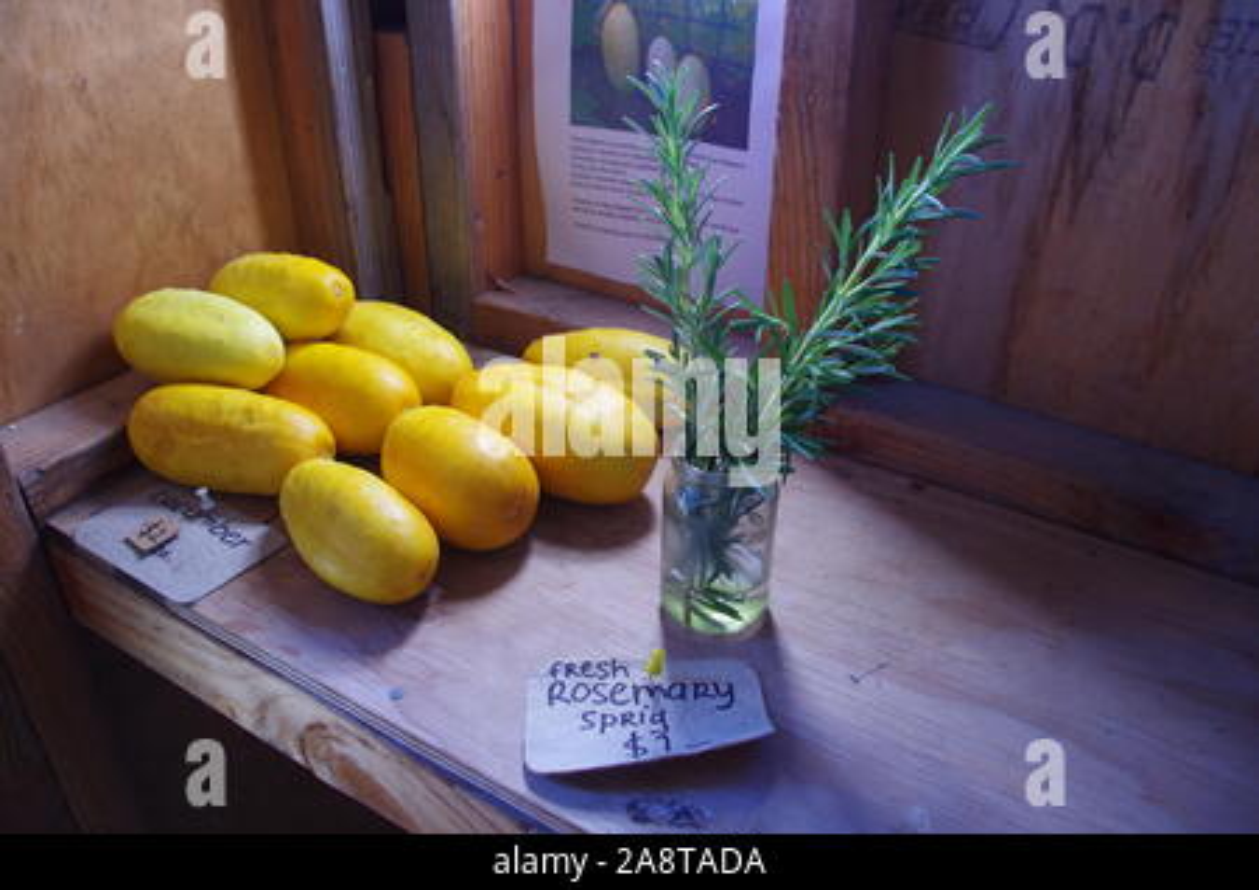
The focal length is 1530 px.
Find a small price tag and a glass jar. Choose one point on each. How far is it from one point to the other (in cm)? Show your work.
Small price tag: at (639, 712), depth ≈ 94.7 cm
Glass jar: at (717, 549), depth ≈ 97.3 cm
Offset in the image plane ≈ 11.0 cm
Depth offset = 97.3 - 94.7 = 2.6 cm
Distance = √(offset in the image plane² + depth offset²) = √(11.0² + 2.6²) = 11.3 cm
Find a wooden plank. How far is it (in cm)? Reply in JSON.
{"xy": [272, 709], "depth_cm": 100.4}
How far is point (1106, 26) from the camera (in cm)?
99.2
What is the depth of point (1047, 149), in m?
1.042
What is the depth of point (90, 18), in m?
1.096
